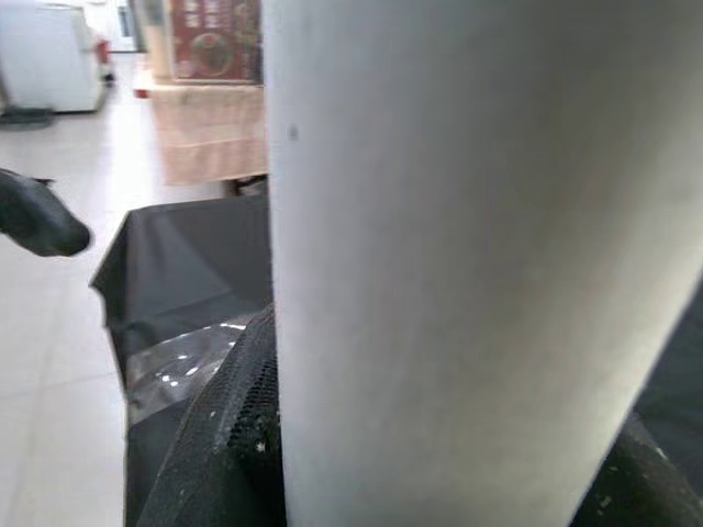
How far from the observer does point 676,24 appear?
3.7 centimetres

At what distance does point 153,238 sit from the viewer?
0.367 m

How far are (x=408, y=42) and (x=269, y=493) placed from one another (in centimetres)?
6.0

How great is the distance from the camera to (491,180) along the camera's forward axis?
41 millimetres

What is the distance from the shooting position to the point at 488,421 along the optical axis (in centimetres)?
5.4

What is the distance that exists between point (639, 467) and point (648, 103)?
0.169 feet

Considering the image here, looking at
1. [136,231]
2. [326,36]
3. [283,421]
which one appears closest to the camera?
[326,36]

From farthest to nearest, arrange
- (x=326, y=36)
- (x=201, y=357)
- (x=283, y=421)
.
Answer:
1. (x=201, y=357)
2. (x=283, y=421)
3. (x=326, y=36)

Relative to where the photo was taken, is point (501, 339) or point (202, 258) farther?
point (202, 258)

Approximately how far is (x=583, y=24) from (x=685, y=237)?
0.90 inches

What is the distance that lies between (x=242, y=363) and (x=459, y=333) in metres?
0.035

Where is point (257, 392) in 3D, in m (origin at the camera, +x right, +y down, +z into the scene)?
(-0.014, 0.019, 0.064)

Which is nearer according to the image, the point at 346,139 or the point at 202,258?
the point at 346,139

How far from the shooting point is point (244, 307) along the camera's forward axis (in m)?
0.303

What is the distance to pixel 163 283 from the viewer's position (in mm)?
319

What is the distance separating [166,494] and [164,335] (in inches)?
9.58

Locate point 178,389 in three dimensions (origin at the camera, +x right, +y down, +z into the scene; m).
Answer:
(-0.097, 0.073, 0.248)

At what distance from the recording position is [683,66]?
1.42 inches

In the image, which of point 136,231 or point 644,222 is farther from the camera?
point 136,231

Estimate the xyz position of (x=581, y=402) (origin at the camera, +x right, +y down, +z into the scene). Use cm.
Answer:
(2.8, 1.7, 5.3)

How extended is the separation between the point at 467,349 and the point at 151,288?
0.307m

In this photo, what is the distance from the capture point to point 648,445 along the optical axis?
64mm

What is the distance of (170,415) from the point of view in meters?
0.234
